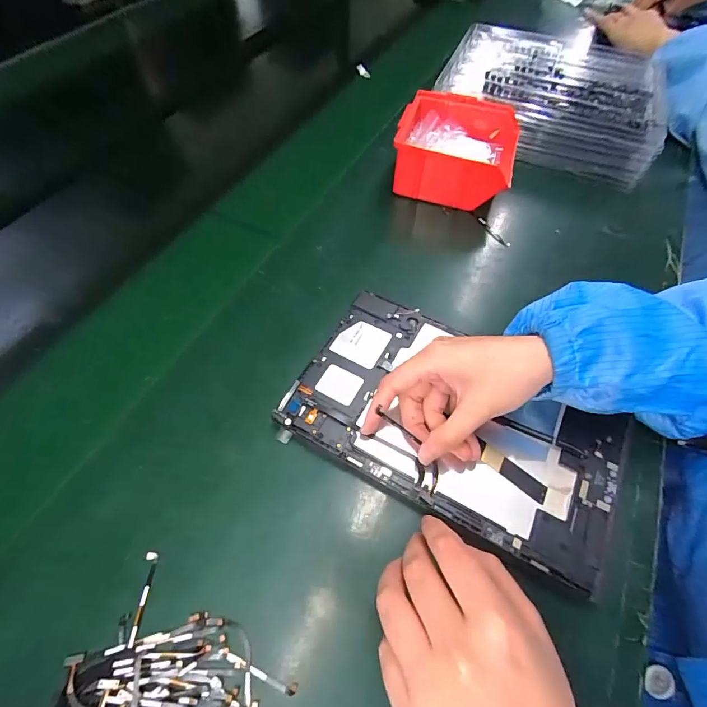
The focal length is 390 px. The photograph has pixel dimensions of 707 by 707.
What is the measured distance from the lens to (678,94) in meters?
0.516

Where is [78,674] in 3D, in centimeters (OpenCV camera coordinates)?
(-16.3, 19.1, 23.0)

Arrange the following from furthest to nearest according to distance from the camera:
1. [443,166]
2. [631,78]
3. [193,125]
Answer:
[193,125] → [631,78] → [443,166]

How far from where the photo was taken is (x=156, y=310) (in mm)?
380

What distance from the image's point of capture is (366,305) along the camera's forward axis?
0.360m

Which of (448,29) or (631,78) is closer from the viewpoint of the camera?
(631,78)

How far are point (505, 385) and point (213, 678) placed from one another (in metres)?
0.252

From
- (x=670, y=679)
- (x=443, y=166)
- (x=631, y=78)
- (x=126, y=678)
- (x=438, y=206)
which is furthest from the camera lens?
(x=631, y=78)

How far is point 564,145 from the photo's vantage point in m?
0.470

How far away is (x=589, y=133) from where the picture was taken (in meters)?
0.464

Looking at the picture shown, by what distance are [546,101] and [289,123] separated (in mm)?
740

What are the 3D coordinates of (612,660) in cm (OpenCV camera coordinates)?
(16.2, 19.3, 24.3)

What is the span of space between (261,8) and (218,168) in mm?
418

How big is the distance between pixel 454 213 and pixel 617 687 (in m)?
0.433

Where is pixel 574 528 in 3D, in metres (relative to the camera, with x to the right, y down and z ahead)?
(0.151, 0.119, 0.264)

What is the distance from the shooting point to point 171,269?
1.314ft

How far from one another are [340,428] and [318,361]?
64 millimetres

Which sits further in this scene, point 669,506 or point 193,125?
point 193,125

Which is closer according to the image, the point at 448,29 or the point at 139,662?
the point at 139,662

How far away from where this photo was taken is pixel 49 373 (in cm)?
35.3

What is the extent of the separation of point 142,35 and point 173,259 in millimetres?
725

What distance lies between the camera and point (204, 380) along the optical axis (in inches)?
13.76

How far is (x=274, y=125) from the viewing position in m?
1.027
